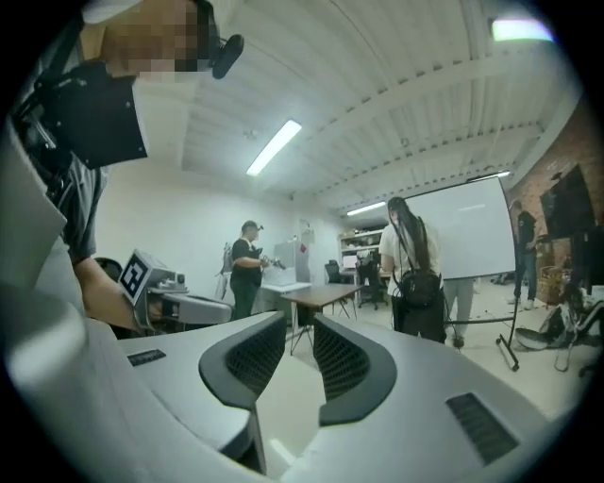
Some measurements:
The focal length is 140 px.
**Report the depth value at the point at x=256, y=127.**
2.12 m

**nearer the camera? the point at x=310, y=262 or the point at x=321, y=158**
the point at x=321, y=158

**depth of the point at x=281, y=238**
4.17 m

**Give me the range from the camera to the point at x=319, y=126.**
2.17 m

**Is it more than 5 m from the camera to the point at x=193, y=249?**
no

